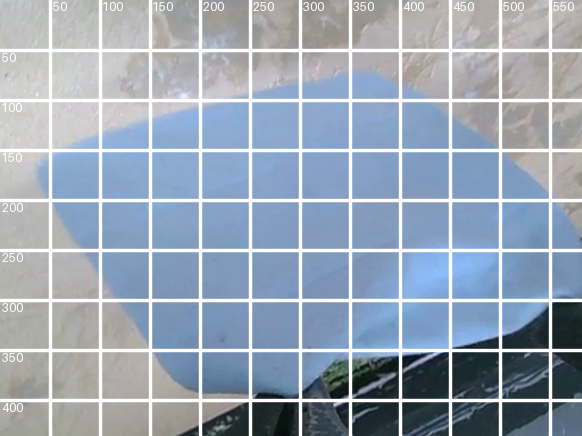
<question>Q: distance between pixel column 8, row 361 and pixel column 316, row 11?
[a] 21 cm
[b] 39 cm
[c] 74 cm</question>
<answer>[a]</answer>
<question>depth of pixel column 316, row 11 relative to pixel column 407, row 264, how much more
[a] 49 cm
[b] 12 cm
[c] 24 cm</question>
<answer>[b]</answer>
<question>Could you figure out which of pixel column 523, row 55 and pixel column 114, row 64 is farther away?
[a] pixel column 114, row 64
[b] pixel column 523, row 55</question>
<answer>[b]</answer>
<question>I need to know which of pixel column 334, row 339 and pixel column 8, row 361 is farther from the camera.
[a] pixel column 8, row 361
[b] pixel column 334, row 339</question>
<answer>[a]</answer>
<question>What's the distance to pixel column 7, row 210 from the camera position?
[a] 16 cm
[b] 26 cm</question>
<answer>[b]</answer>
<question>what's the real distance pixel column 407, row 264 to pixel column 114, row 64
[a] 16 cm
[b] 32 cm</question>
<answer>[a]</answer>
